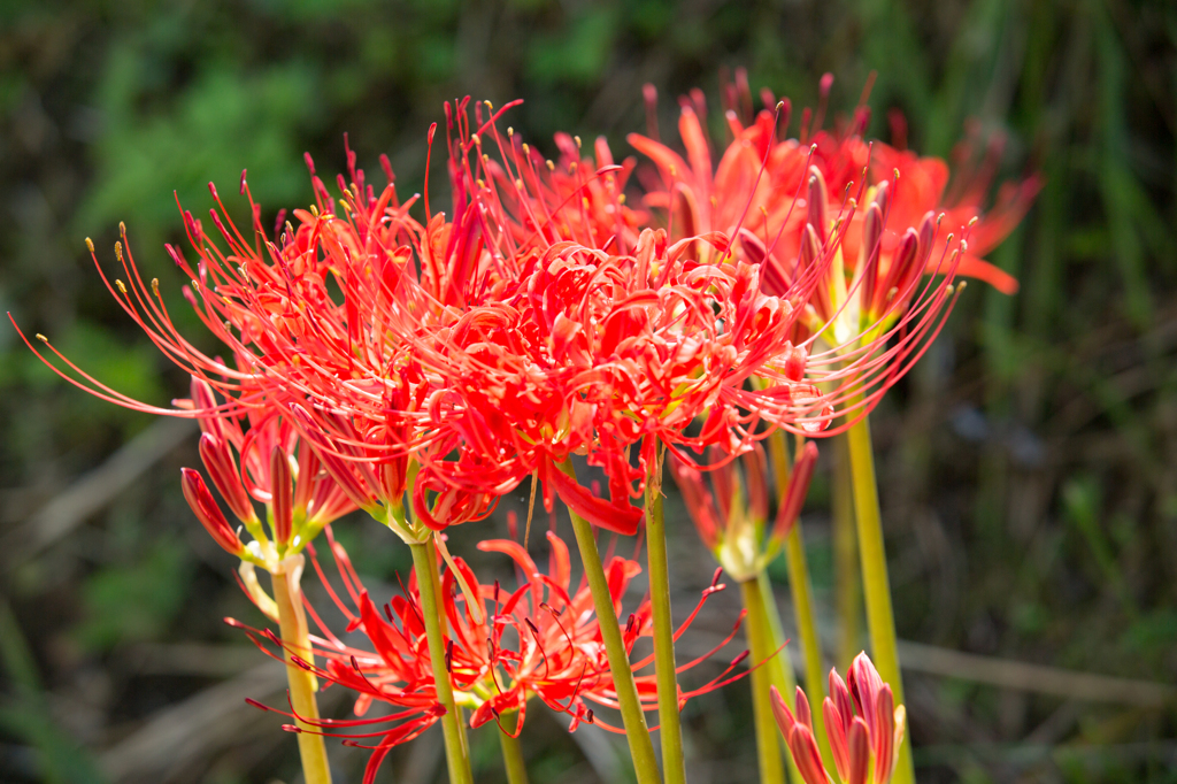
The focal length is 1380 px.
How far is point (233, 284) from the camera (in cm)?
45.9
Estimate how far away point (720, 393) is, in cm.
42.3
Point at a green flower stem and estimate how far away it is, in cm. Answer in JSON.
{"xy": [878, 579], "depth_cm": 50.5}
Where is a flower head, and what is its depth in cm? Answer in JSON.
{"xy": [838, 231], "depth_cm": 49.4}
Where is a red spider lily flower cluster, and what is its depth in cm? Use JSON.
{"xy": [576, 305], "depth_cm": 42.0}
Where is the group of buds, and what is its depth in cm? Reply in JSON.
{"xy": [743, 506], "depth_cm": 54.0}
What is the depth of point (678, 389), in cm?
41.9
